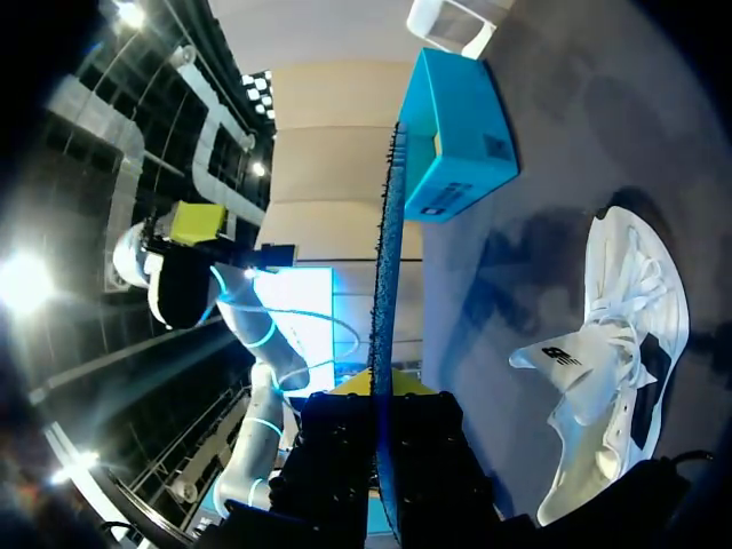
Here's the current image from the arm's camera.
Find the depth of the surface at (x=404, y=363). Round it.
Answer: 2.1 m
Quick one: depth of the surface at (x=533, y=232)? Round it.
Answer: 0.3 m
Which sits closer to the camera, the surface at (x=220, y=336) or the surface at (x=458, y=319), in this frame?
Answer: the surface at (x=458, y=319)
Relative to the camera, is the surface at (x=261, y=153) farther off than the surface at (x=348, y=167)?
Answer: yes
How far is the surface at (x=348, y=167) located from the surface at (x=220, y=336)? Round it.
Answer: 4.8 m
